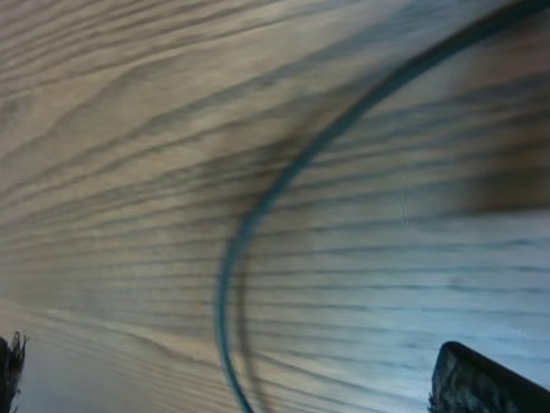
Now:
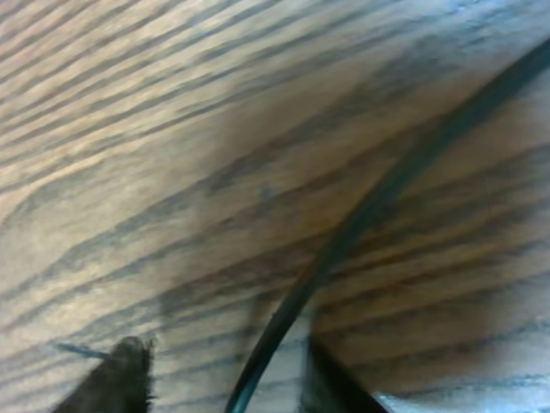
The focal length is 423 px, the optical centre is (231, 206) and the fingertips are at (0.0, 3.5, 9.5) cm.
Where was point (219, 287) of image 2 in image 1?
[256, 159]
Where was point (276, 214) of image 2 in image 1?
[305, 110]
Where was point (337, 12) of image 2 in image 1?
out of view
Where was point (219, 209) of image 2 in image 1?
[264, 101]
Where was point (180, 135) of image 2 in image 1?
[244, 41]
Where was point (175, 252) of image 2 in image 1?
[228, 130]
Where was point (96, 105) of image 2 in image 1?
[182, 9]
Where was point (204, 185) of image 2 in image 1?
[256, 81]
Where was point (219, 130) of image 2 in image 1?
[273, 41]
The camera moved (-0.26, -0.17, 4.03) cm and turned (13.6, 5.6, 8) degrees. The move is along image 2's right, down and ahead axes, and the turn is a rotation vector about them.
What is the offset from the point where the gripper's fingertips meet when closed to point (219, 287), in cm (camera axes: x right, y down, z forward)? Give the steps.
In image 1: (256, 159)
Lens distortion: small
With the camera's turn undone = (256, 159) rotated by (-13.6, -5.6, -8) degrees = (215, 260)
Shift in y = 260 - 287 = -27 px
Pixels from centre = 260 - 206 = 54 px
Depth = (focal length * move down - pixels from centre * move ahead) / shift = (423 * (-0.17) - 54 * 4.03) / (-27) = (-71.91 - 217.62) / (-27) = -289.53 / (-27) = 10.7 cm
Right of the camera = (x - centre x) * depth / focal length = (219 - 231) * 10.7 / 423 = -0.3 cm
Down from the camera = (y - centre y) * depth / focal length = (287 - 206) * 10.7 / 423 = 2.0 cm
Offset = (right, down, depth) - fingertips = (-0.3, 2.0, 10.7) - (0.0, 3.5, 9.5) = (-0.3, -1.5, 1.2) cm
Between the fingers? no
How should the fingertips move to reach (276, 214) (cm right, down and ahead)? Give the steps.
In image 1: (305, 110)
Lens distortion: small
With the camera's turn undone = (305, 110) rotated by (-13.6, -5.6, -8) degrees = (255, 206)
Shift in x = 255 - 276 = -21 px
Pixels from centre = 255 - 231 = 24 px
Depth = (focal length * move right - pixels from centre * move ahead) / shift = (423 * (-0.26) - 24 * 4.03) / (-21) = (-109.98 - 96.72) / (-21) = -206.7 / (-21) = 9.8 cm
Right of the camera = (x - centre x) * depth / focal length = (276 - 231) * 9.8 / 423 = 1.0 cm
Down from the camera = (y - centre y) * depth / focal length = (214 - 206) * 9.8 / 423 = 0.2 cm
Offset = (right, down, depth) - fingertips = (1.0, 0.2, 9.8) - (0.0, 3.5, 9.5) = (1.0, -3.3, 0.3) cm
Between the fingers? no
